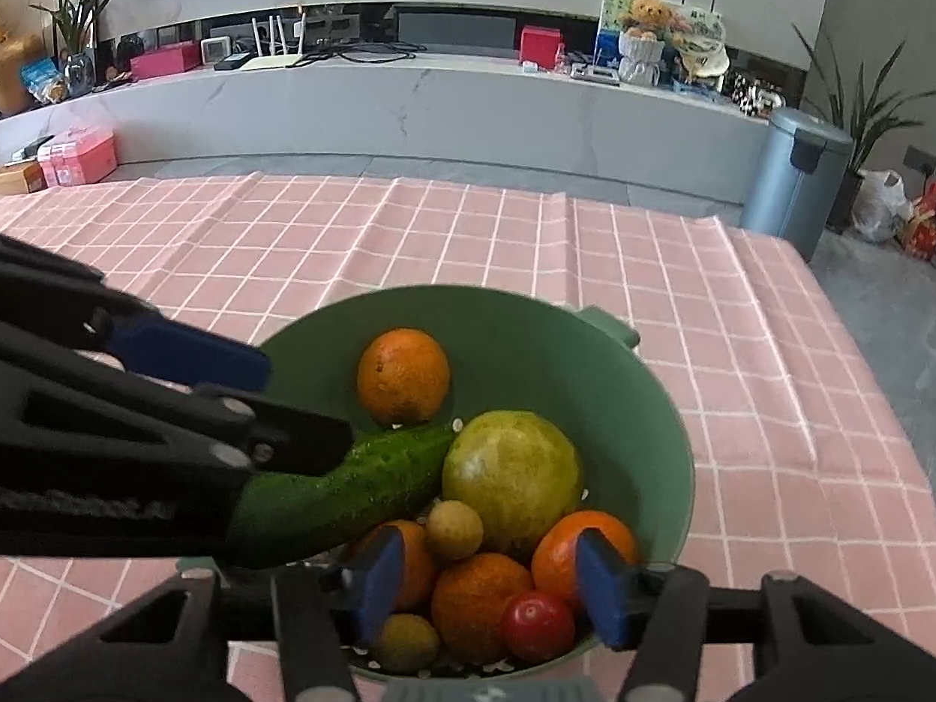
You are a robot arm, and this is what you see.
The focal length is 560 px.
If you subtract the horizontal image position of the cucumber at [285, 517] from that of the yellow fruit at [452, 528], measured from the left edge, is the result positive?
yes
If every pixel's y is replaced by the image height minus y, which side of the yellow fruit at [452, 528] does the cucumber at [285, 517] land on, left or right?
left
